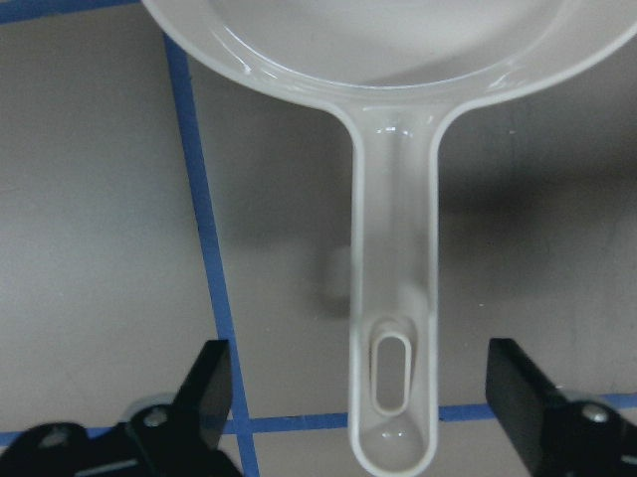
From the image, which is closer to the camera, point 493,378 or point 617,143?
point 493,378

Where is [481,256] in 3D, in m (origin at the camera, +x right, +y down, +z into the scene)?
(0.080, 0.010, 0.241)

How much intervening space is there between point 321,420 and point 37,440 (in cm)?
19.8

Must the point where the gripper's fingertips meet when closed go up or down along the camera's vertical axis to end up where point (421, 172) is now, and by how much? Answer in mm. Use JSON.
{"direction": "up", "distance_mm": 63}

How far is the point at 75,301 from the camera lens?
0.258 meters

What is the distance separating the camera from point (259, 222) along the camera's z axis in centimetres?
24.2

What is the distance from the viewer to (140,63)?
0.227m

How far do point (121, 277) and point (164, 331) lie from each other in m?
0.038

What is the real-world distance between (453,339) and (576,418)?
155mm

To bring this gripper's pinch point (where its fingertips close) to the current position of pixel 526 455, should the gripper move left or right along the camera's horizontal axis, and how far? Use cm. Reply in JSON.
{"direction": "right", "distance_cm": 4.1}

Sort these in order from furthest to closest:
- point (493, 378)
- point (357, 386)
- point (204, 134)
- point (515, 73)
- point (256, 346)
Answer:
1. point (256, 346)
2. point (204, 134)
3. point (515, 73)
4. point (357, 386)
5. point (493, 378)

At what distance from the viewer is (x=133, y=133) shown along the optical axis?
0.235 meters

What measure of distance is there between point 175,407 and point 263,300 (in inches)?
5.73

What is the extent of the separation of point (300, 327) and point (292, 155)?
93 mm

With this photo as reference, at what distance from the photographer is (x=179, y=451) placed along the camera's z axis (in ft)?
0.277

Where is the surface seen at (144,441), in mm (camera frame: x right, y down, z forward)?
(-36, 40, 91)

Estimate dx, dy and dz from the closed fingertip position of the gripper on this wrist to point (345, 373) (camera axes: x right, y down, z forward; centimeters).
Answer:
(-0.1, 3.8, 10.1)

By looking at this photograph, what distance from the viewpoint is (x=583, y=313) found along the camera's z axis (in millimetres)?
245

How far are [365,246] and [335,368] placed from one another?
0.369ft

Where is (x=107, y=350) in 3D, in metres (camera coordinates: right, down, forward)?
(-0.124, 0.064, 0.264)

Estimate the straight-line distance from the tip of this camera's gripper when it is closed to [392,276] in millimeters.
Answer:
31

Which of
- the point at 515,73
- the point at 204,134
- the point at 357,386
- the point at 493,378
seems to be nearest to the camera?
the point at 493,378

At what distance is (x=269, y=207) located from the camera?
0.788ft

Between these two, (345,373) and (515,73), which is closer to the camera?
(515,73)

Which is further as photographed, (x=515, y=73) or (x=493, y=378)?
(x=515, y=73)

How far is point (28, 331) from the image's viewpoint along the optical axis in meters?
0.264

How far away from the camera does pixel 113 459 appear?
9.4 cm
